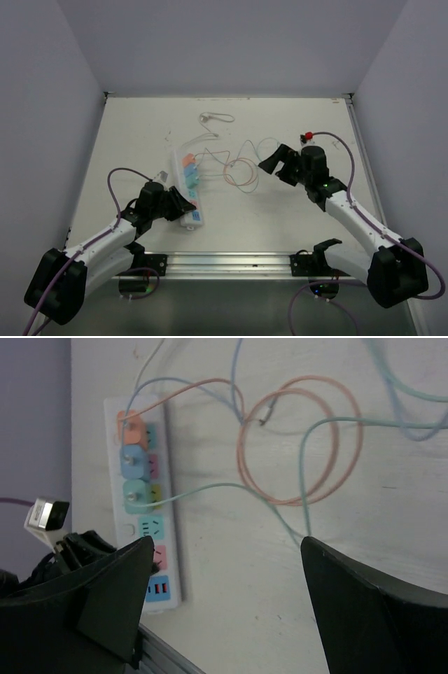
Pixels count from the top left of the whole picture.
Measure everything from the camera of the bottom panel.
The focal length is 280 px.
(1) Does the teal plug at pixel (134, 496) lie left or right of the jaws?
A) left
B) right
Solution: A)
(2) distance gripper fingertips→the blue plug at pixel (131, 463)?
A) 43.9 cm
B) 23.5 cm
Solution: B)
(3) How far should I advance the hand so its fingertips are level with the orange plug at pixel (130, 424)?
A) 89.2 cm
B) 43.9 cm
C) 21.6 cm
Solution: C)
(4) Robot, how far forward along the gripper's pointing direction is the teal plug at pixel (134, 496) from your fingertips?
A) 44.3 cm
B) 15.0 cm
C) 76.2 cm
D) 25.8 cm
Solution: B)
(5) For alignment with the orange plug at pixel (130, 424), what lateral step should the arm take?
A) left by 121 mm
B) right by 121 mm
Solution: A)
